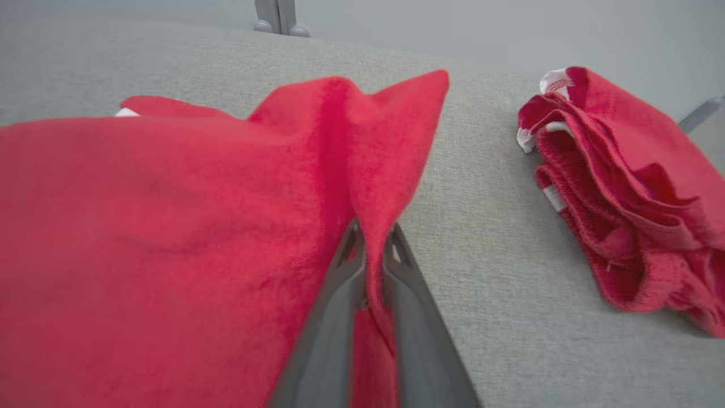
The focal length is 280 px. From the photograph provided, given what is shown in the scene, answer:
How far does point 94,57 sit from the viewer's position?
233mm

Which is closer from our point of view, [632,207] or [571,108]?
[632,207]

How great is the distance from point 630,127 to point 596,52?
0.52 metres

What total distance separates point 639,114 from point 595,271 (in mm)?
109

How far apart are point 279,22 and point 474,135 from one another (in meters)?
0.50

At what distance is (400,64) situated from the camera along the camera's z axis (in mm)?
272

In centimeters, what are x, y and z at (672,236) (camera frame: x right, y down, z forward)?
(13.9, 1.6, 11.9)

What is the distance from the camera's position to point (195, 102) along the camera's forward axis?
0.21m

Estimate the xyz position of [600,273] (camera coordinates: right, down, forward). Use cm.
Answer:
(14.1, 4.3, 16.1)

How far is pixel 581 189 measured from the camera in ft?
0.54

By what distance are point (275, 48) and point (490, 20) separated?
1.438 ft

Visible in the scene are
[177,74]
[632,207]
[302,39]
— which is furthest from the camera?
[302,39]

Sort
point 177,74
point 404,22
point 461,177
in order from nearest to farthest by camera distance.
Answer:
1. point 461,177
2. point 177,74
3. point 404,22

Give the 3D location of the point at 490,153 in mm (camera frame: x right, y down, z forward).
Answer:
(98, -35, 211)

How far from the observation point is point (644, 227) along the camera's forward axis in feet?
0.41

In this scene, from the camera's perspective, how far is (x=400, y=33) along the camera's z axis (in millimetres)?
538

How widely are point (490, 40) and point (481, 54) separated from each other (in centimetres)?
2.8

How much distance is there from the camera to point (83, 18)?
0.911 ft

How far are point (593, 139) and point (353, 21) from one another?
0.51 meters

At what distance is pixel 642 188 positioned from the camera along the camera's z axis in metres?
0.12

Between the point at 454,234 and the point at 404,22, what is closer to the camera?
the point at 454,234

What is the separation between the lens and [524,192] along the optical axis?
0.19 metres
